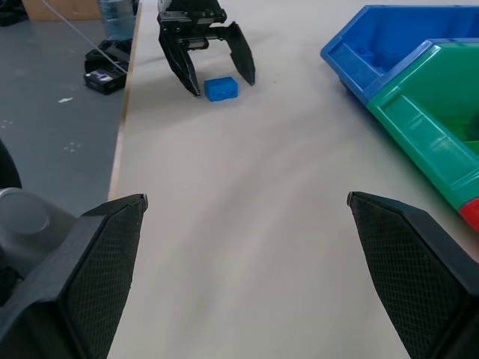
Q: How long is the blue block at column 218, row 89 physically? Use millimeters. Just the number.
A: 34
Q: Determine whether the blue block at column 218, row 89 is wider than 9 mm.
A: yep
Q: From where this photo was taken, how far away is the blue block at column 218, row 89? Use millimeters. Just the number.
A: 296
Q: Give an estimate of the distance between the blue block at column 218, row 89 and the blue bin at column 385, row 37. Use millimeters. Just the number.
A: 201
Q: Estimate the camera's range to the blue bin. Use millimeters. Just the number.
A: 331
